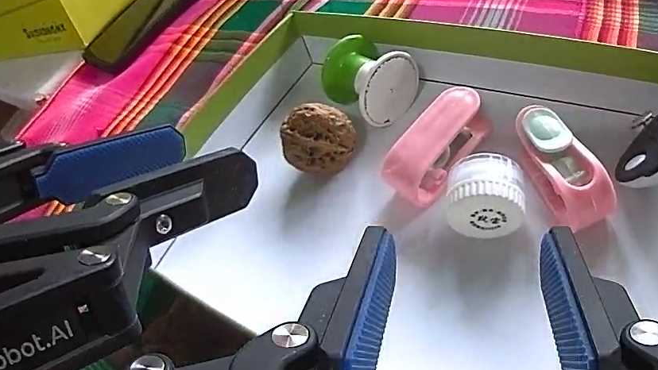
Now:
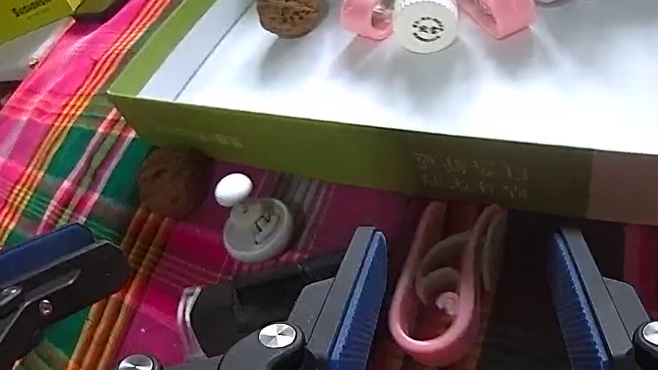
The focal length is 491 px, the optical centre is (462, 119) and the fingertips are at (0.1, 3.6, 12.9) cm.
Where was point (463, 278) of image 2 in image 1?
out of view
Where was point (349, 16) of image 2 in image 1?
[392, 176]
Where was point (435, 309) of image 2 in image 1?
out of view
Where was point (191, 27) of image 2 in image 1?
[205, 140]
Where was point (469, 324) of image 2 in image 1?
out of view
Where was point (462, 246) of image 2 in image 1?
out of view
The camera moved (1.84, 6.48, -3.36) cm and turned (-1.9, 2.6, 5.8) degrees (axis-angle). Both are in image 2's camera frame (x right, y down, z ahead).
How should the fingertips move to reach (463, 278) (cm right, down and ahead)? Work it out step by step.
Match in image 1: out of view, so can't triangulate
Estimated depth ≈ 13.1 cm
Right of the camera ≈ 0.0 cm
Down from the camera ≈ 4.4 cm
Offset = (right, down, depth) − fingertips = (0.0, 4.4, 13.1) − (0.1, 3.6, 12.9) = (-0.1, 0.8, 0.2) cm
Between the fingers? yes
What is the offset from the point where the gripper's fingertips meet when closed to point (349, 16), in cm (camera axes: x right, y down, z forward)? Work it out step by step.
Match in image 1: (392, 176)
Lens distortion: small
Corrected for the turn = (392, 176) rotated by (1.9, -2.6, -5.8) degrees = (375, 168)
Parallax in y = 168 − 16 = 152 px
Pixels from centre = 168 − 119 = 49 px
Depth = (focal length × move down − pixels from centre × move ahead) / parallax = (491 × 6.48 − 49 × (-3.36)) / 152 = (3181.68 − (-164.64)) / 152 = 3346.32 / 152 = 22.0 cm
Right of the camera ≈ -5.3 cm
Down from the camera ≈ -4.8 cm
Offset = (right, down, depth) − fingertips = (-5.3, -4.8, 22.0) − (0.1, 3.6, 12.9) = (-5.4, -8.4, 9.1) cm
Between the fingers? no
